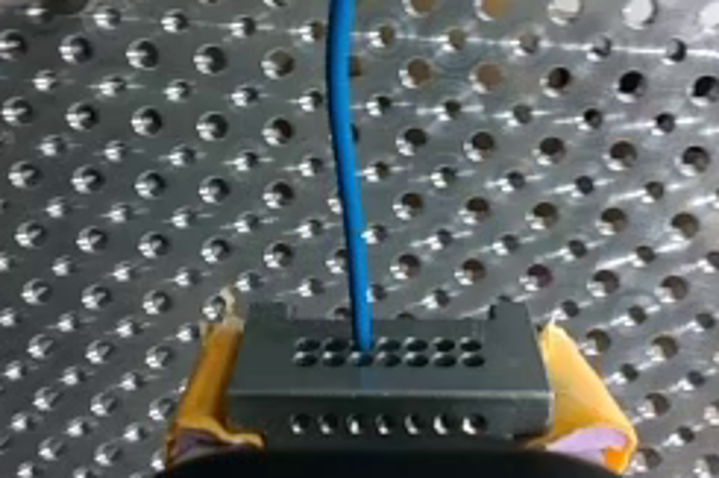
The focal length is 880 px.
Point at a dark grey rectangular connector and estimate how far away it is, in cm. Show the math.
Location: (447, 385)
Endpoints: (232, 376), (543, 373)
Size in the image = √((543 - 232)² + (376 - 373)²) = 311 px
True size ≈ 4.0 cm
Distance from the camera = focal length · true size / size in the image = 880 · 4.0 / 311 = 11.3 cm
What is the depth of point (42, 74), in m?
0.266
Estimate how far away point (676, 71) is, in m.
0.245
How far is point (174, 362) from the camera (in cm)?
29.4
